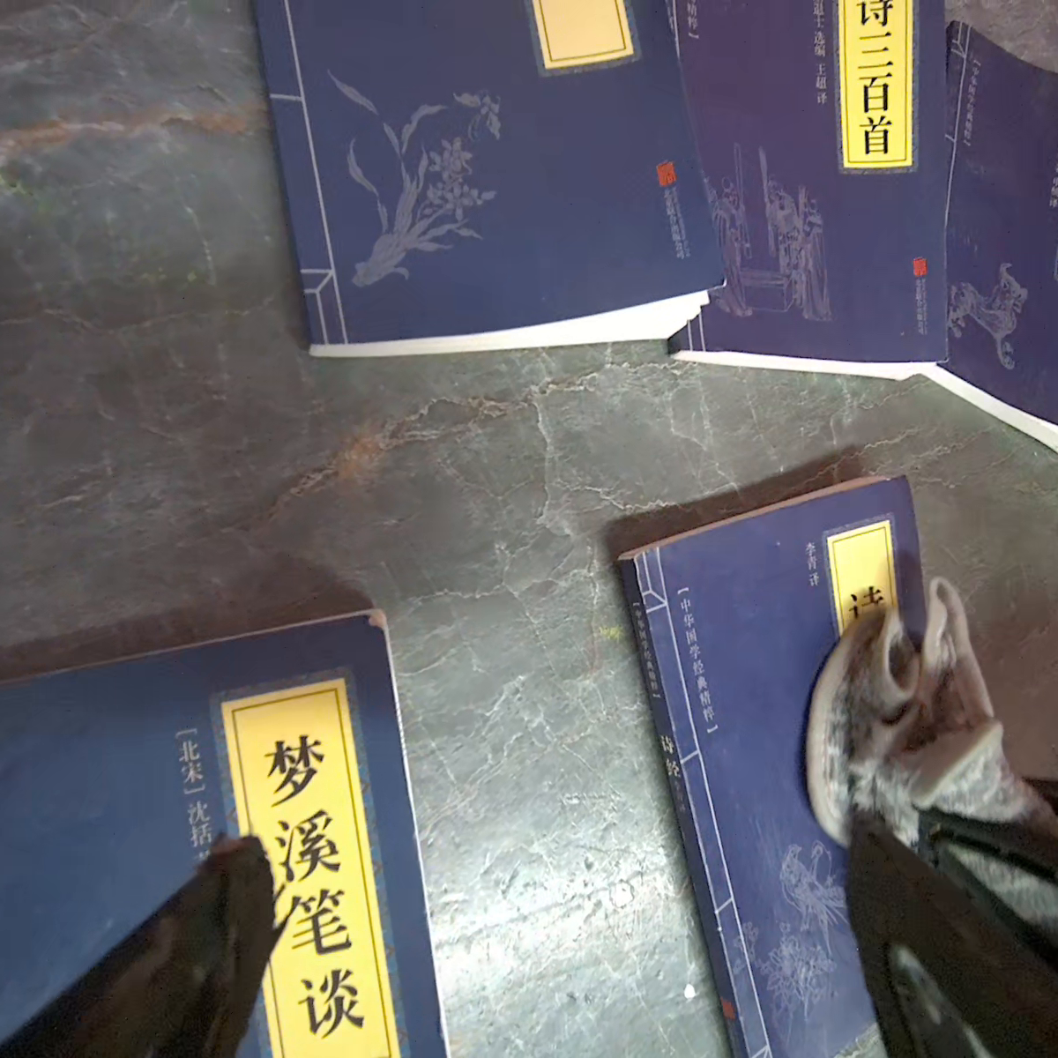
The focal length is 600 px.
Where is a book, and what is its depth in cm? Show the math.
Position in the image: (500, 211)
Endpoints: (284, 180), (696, 157)
Size in pixels = √((696 - 284)² + (180 - 157)²) = 413 px
Physical size ≈ 12.8 cm
Distance from the camera = focal length · physical size / size in pixels = 600 · 12.8 / 413 = 18.6 cm
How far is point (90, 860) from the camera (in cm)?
14.0
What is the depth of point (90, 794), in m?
0.141
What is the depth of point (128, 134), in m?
0.166
